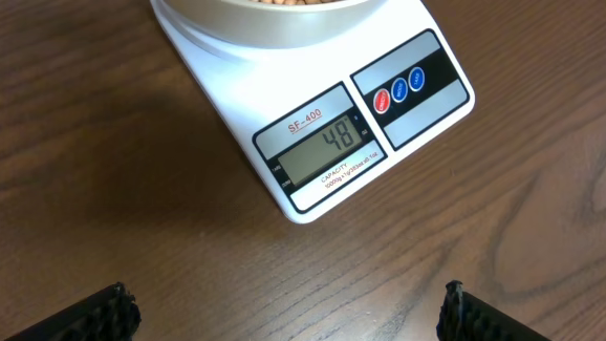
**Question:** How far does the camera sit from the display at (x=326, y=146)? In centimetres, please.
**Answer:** 20.6 centimetres

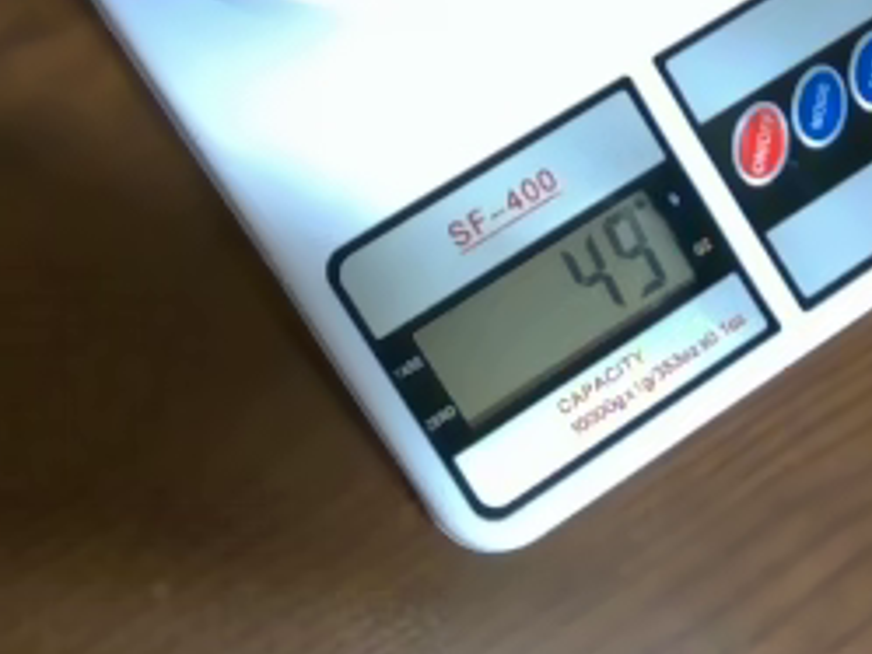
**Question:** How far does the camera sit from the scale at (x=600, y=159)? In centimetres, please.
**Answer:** 20.8 centimetres

